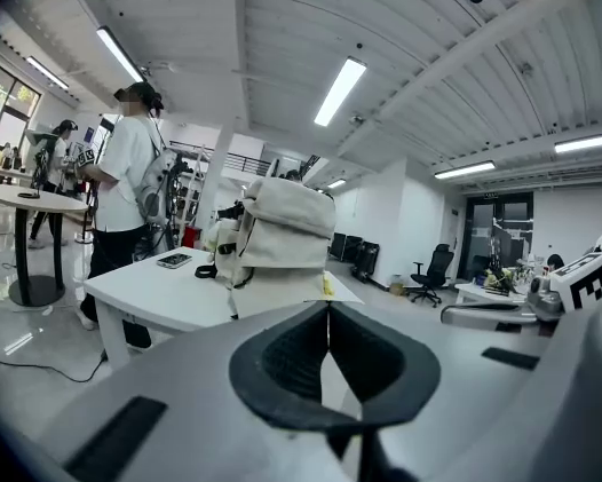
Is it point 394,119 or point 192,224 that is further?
point 192,224

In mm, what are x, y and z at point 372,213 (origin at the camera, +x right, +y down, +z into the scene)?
(1710, -646, 3862)

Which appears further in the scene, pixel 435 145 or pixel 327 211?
pixel 435 145

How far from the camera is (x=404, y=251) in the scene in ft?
10.434

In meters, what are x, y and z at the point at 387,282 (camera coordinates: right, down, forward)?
(1.696, 0.861, 3.161)

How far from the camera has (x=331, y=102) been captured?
1.614 metres

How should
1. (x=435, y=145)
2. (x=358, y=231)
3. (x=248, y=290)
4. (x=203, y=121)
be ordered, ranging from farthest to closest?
(x=358, y=231)
(x=203, y=121)
(x=435, y=145)
(x=248, y=290)

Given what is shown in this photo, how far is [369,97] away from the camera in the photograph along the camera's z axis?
1766 mm

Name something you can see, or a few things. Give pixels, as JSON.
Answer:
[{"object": "white shirt", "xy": [128, 189]}]

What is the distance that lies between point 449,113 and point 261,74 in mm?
2706

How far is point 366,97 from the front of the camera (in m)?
1.785

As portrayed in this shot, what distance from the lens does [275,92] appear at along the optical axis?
6.896 feet

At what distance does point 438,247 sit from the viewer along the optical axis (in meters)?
2.848

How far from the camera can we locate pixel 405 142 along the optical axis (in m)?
2.509

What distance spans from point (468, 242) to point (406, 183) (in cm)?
286.8

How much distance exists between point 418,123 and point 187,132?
4801mm

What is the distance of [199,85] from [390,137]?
3.472m

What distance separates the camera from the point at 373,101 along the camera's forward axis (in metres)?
1.811
